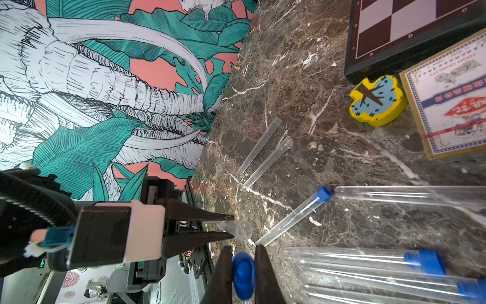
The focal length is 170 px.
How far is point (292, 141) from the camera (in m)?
0.292
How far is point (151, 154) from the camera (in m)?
0.681
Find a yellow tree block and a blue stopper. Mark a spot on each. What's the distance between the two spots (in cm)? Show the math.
Yellow tree block: pixel (378, 105), depth ≈ 18.4 cm
Blue stopper: pixel (424, 260), depth ≈ 13.1 cm
Gap in the image plane ≈ 12.7 cm
Depth gap = 18.4 - 13.1 = 5.3 cm
Total distance = √(gap in the image plane² + depth gap²) = √(12.7² + 5.3²) = 13.8 cm
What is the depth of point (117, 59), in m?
0.543
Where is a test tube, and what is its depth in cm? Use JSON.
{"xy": [321, 196], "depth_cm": 21.4}
